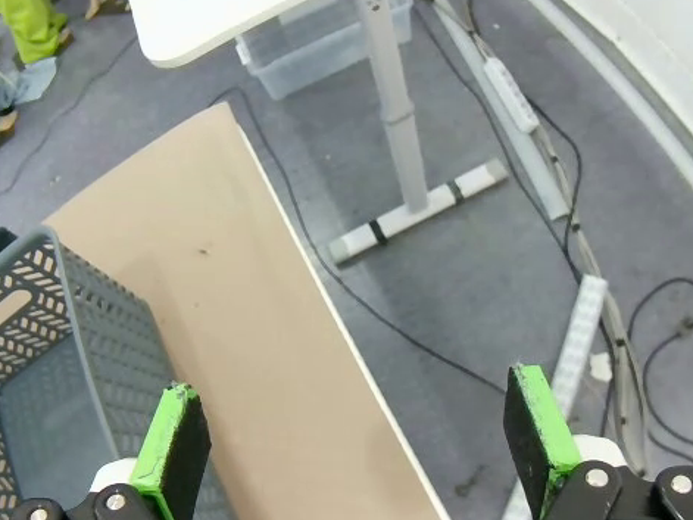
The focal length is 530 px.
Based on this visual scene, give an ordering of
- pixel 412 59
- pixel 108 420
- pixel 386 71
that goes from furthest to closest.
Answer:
1. pixel 412 59
2. pixel 386 71
3. pixel 108 420

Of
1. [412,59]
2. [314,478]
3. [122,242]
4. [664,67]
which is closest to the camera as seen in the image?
[314,478]

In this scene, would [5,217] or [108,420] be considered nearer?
[108,420]

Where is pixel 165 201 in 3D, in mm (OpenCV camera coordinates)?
(-180, -59, 509)

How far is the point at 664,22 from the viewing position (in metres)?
1.19

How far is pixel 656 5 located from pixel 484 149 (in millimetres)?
671

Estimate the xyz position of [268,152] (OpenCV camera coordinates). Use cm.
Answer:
(-24.5, -33.6, 163.8)

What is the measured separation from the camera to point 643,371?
45.43 inches

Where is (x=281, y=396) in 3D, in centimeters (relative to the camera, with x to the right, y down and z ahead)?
(-5.2, 10.7, 40.9)

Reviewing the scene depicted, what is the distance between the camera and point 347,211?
4.921 feet

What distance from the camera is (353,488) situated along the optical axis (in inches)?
14.61

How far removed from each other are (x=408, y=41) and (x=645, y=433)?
1.43 meters

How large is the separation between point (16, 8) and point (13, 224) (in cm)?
99.4

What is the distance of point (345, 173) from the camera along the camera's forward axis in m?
1.56

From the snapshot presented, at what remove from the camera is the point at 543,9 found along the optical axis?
1.69 m

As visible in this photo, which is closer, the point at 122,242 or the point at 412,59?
the point at 122,242

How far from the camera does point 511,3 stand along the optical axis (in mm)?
1730

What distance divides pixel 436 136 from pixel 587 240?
1.788ft

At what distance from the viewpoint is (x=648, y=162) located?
54.14 inches

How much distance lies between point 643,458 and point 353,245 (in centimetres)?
92.9

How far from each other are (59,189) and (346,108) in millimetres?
1069

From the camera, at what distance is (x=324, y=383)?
40.8 cm
